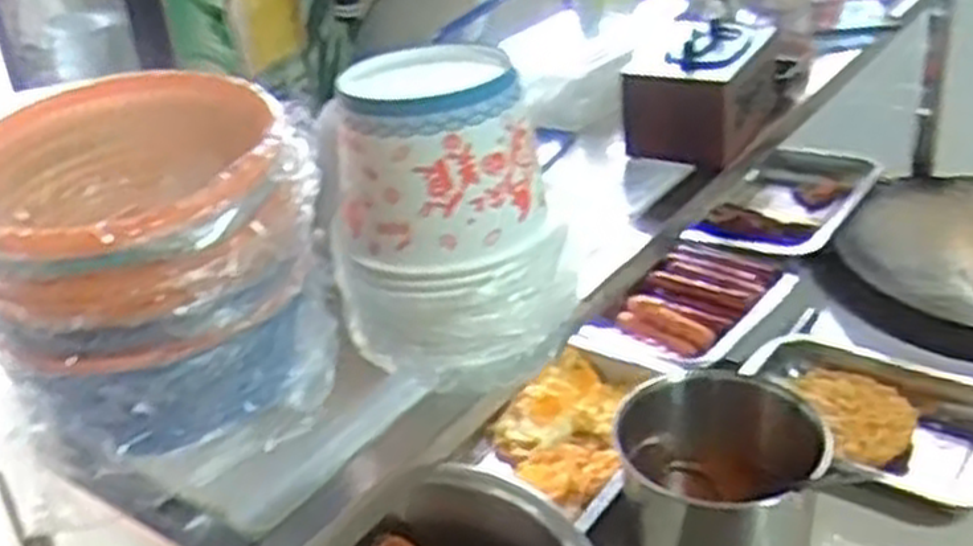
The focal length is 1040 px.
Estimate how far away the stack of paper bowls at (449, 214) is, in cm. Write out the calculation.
Edges: (442, 44), (442, 388)
Actual span: about 20.3 cm
Span in pixels = 388 - 44 = 344 px
Distance from the camera = focal length * actual span / span in pixels = 1040 * 20.3 / 344 = 61.4 cm
